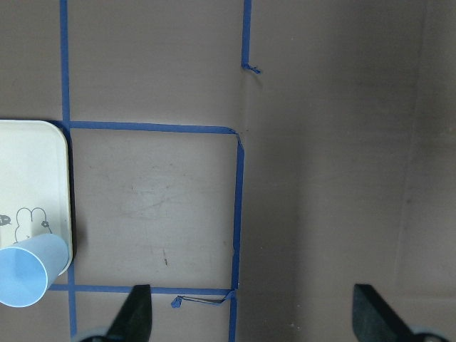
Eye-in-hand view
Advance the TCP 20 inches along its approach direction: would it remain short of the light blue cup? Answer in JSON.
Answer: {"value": false}
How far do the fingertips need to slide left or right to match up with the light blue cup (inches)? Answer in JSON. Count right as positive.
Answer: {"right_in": -11.4}
